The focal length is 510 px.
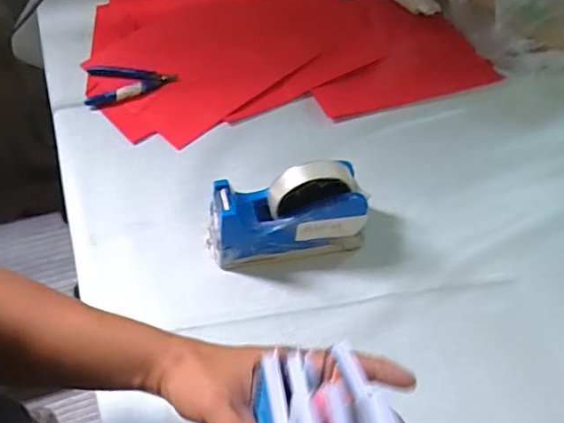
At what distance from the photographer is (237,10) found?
0.777 m

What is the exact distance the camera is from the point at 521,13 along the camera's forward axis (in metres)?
0.683

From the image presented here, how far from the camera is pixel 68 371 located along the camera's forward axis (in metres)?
0.330

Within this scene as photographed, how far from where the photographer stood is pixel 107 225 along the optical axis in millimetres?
566

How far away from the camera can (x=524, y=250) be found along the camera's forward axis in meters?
0.581

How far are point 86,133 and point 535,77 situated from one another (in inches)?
24.03

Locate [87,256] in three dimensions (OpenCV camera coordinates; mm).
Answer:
(-210, 49, 554)

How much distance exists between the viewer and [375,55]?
2.376ft

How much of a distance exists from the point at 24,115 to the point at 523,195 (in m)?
0.989

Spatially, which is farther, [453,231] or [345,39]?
[345,39]

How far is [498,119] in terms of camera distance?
0.681 m

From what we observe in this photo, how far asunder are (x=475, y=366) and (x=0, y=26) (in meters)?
0.961

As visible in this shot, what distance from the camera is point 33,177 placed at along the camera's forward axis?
1189 millimetres

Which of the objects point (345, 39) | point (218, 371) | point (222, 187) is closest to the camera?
point (218, 371)

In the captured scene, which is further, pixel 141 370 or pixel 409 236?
pixel 409 236

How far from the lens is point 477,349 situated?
0.505m

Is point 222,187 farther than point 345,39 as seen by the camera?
No

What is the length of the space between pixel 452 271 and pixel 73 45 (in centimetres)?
59.8

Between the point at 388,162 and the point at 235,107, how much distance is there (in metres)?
0.210

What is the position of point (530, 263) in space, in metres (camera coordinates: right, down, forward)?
(0.279, 0.058, 0.569)

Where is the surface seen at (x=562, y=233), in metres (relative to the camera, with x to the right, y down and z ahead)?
(0.329, 0.026, 0.596)

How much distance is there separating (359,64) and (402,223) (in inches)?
10.20

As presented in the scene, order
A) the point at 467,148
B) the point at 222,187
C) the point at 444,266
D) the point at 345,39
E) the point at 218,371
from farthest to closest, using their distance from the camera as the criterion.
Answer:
the point at 345,39 > the point at 467,148 > the point at 444,266 > the point at 222,187 > the point at 218,371
